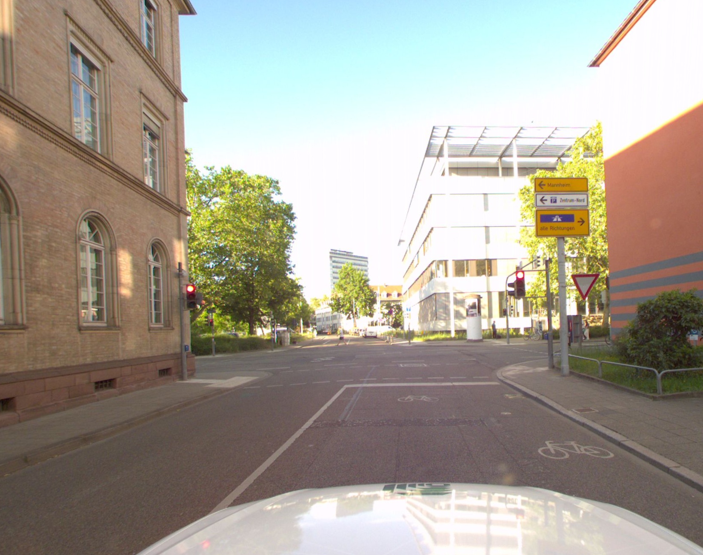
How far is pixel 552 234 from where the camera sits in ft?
34.9

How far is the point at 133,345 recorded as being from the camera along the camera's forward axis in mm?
12409

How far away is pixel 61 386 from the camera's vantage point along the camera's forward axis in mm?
9442

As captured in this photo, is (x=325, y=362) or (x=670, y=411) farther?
(x=325, y=362)

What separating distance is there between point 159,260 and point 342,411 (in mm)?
9853

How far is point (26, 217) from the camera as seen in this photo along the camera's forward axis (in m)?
9.27

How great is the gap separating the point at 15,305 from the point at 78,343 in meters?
1.74

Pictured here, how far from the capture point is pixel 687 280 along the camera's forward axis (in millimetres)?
11639

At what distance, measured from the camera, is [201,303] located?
15.2 meters

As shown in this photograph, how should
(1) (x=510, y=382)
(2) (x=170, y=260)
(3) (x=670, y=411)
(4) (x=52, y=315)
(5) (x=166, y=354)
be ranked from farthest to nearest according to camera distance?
(2) (x=170, y=260) → (5) (x=166, y=354) → (1) (x=510, y=382) → (4) (x=52, y=315) → (3) (x=670, y=411)

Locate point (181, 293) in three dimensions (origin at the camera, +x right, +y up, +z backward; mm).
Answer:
(-5584, -634, -15020)

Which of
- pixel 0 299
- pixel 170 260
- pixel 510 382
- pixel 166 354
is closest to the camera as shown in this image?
pixel 0 299

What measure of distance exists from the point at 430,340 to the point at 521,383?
30.3 meters

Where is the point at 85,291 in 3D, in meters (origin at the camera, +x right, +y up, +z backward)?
(-6.30, -0.43, -11.14)

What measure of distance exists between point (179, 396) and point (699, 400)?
11465 millimetres

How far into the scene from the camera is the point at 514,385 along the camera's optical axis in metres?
9.87

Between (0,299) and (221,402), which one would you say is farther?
(221,402)

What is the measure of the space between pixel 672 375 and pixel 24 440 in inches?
457

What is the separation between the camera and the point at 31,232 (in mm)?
9361

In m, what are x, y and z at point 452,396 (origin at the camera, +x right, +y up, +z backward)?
(2.32, -2.65, -8.86)

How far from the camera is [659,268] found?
42.2ft

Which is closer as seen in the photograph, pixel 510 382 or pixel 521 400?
pixel 521 400

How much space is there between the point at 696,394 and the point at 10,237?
43.0 ft
